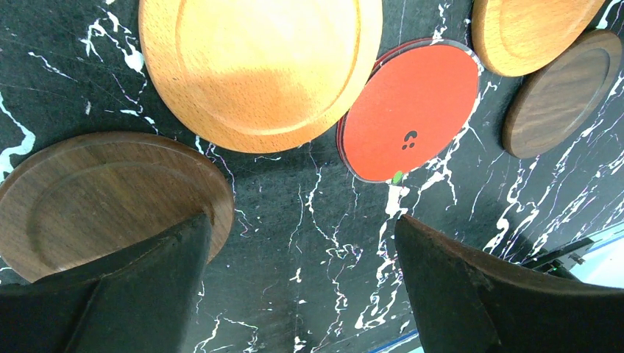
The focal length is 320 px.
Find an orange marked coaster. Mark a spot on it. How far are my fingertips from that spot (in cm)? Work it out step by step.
Where the fingertips would meet: pixel (301, 217), depth ~ 14.9 cm
Orange marked coaster: pixel (408, 114), depth ~ 16.9 cm
Forward = object depth - fingertip depth = 16.9 - 14.9 = 2.0 cm
Right of the fingertips ~ 5.7 cm
Down from the fingertips ~ -5.2 cm
Distance = sqrt(forward**2 + right**2 + down**2) = sqrt(2.0**2 + 5.7**2 + (-5.2)**2) = 8.0 cm
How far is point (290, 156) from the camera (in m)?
0.156
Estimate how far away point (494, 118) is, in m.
0.203
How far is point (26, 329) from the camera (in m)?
0.054
